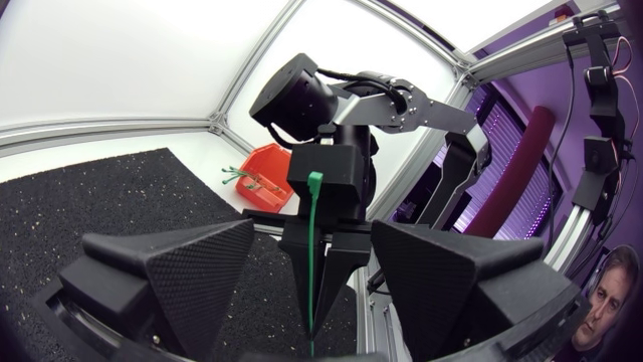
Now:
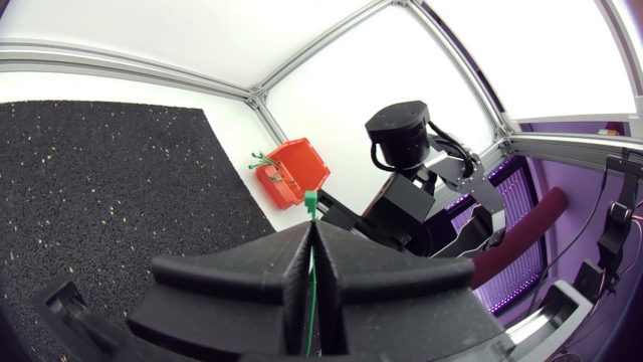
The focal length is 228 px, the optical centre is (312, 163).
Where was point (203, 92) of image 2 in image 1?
[164, 132]
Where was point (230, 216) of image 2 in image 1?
hidden
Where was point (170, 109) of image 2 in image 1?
[136, 155]
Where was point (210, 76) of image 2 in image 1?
[166, 117]
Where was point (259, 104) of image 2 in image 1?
[222, 128]
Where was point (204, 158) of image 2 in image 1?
[180, 189]
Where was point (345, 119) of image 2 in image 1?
hidden
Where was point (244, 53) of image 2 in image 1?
[191, 85]
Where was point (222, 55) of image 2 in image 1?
[171, 93]
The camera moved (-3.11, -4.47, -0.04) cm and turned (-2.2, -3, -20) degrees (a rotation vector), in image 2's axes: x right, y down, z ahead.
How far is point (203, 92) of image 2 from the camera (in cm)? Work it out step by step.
In image 1: (164, 132)
Lens distortion: too large to triangulate
Estimated depth ≈ 59.0 cm
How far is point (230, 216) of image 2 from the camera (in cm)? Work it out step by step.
In image 1: hidden, so can't triangulate
Estimated depth ≈ 40.1 cm
